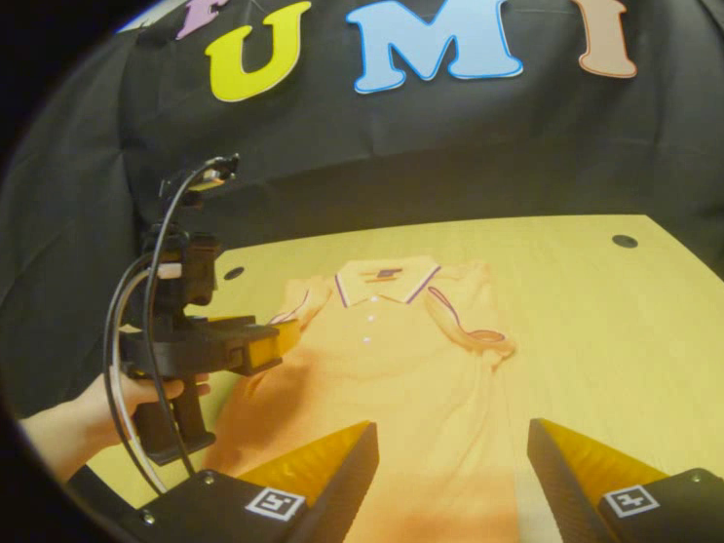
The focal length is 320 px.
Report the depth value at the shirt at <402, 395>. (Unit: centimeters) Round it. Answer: 30
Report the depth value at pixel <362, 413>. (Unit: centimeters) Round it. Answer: 29
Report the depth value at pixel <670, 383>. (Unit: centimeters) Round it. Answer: 18
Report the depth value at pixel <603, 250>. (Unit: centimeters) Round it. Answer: 43
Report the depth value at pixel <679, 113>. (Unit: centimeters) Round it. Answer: 32
